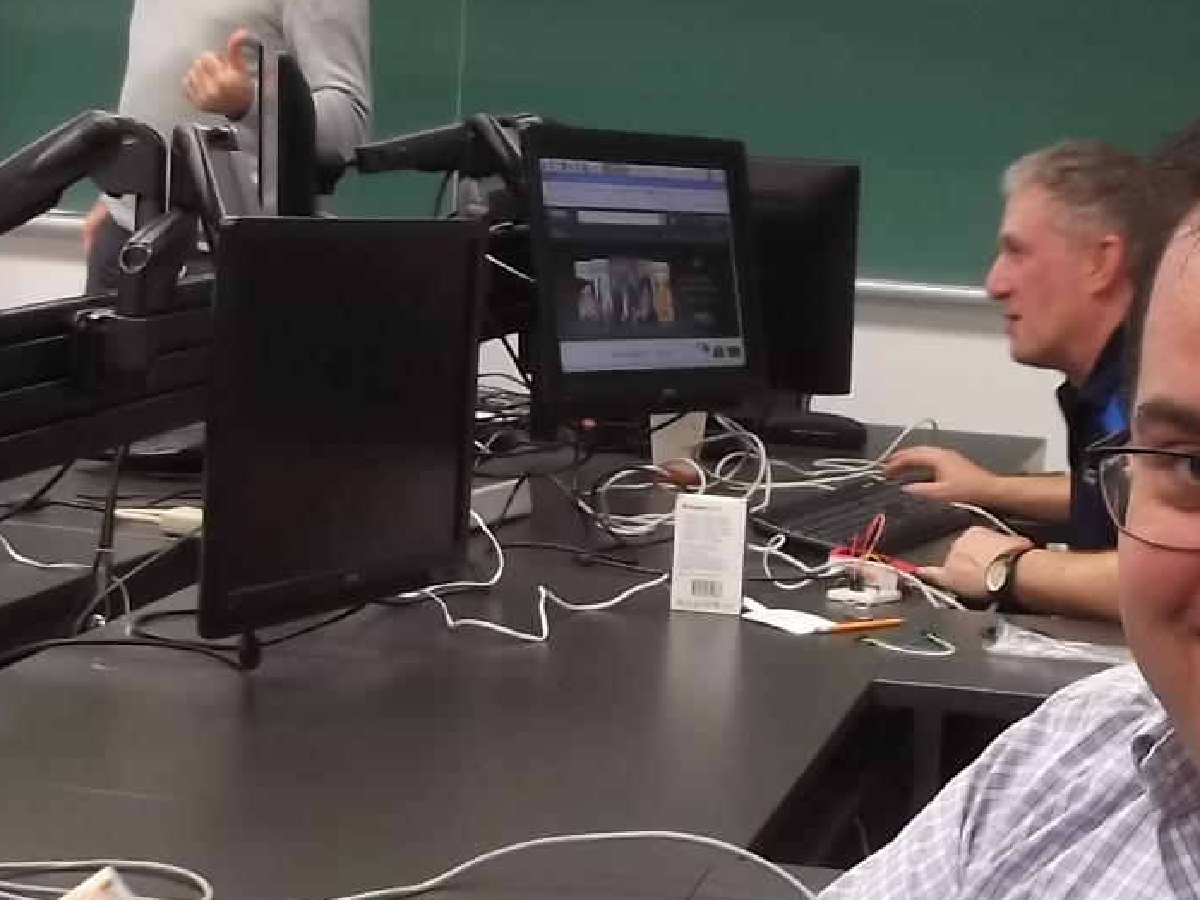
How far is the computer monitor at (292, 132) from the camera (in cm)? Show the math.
Endpoints: (287, 54), (290, 217)
Actual size ≈ 21.1 cm
Apparent size = √((290 - 287)² + (217 - 54)²) = 163 px
Focal length ≈ 2780 px
Depth = focal length × actual size / apparent size = 2780 × 21.1 / 163 = 359.9 cm
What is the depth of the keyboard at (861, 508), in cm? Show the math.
Endpoints: (756, 508), (967, 527)
Actual size ≈ 28.4 cm
Apparent size = √((967 - 756)² + (527 - 508)²) = 212 px
Depth = focal length × actual size / apparent size = 2780 × 28.4 / 212 = 372.4 cm
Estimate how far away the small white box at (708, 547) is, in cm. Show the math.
Endpoints: (711, 495), (704, 613)
Actual size ≈ 13.5 cm
Apparent size = √((711 - 704)² + (613 - 495)²) = 118 px
Depth = focal length × actual size / apparent size = 2780 × 13.5 / 118 = 318.1 cm
